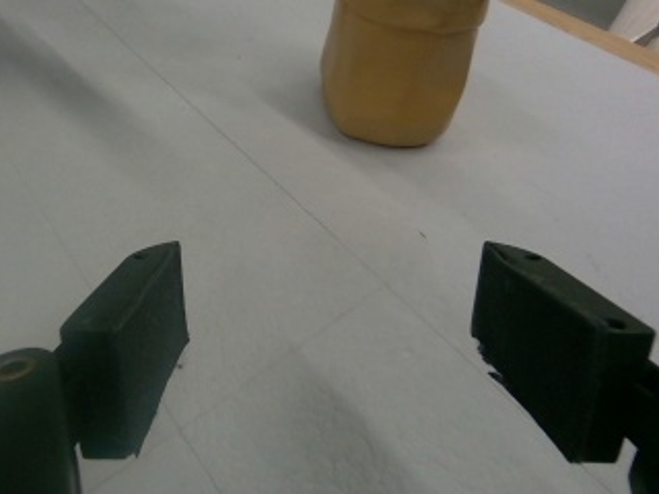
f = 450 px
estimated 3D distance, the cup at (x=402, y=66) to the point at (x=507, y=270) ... 143 millimetres
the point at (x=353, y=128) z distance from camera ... 230 millimetres
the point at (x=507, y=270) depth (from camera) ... 91 millimetres
